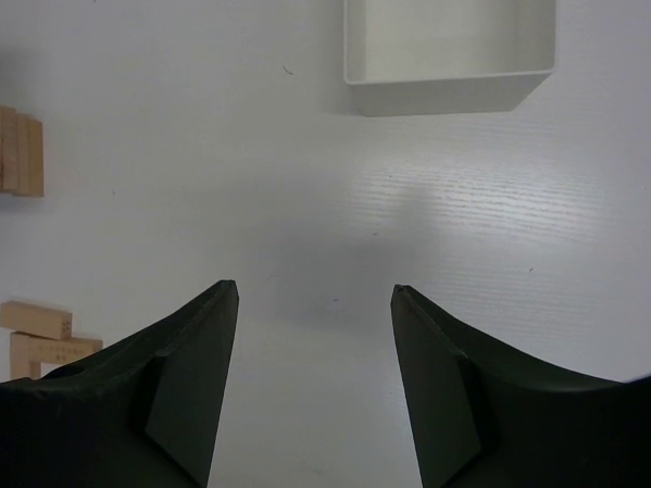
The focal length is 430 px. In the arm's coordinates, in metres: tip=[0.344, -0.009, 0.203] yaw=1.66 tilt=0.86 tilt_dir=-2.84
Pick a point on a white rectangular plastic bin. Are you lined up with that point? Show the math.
White rectangular plastic bin: pixel (445, 39)
Where the gripper would land if lowered vertically: (371, 251)
Gap right in the picture ≈ 0.058 m
Gap up in the picture ≈ 0.169 m
Picture right, in the arm's axes = (cos(yaw), sin(yaw)) = (cos(1.66), sin(1.66)) = (-0.089, 0.996)
Picture up, in the arm's axes = (-sin(yaw), cos(yaw)) = (-0.996, -0.089)
Move = gap right · picture right + gap up · picture up = 0.058 · (-0.089, 0.996) + 0.169 · (-0.996, -0.089) = (-0.173, 0.043) m
Target = tip + move = (0.344, -0.009) + (-0.173, 0.043) = (0.171, 0.034) m
Length of the move = √((-0.173)² + 0.043²) = 0.178 m
Lined up (within 0.02 m)? 0.178 ≥ 0.02, so no
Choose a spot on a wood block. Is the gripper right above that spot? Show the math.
Wood block: pixel (44, 322)
Where the gripper would land if lowered vertically: (371, 251)
Gap right in the picture ≈ -0.324 m
Gap up in the picture ≈ -0.073 m
Picture right, in the arm's axes = (cos(yaw), sin(yaw)) = (cos(1.66), sin(1.66)) = (-0.089, 0.996)
Picture up, in the arm's axes = (-sin(yaw), cos(yaw)) = (-0.996, -0.089)
Move = gap right · picture right + gap up · picture up = -0.324 · (-0.089, 0.996) + (-0.073) · (-0.996, -0.089) = (0.102, -0.316) m
Target = tip + move = (0.344, -0.009) + (0.102, -0.316) = (0.446, -0.325) m
Length of the move = √(0.102² + (-0.316)²) = 0.332 m
Lined up (within 0.02 m)? 0.332 ≥ 0.02, so no
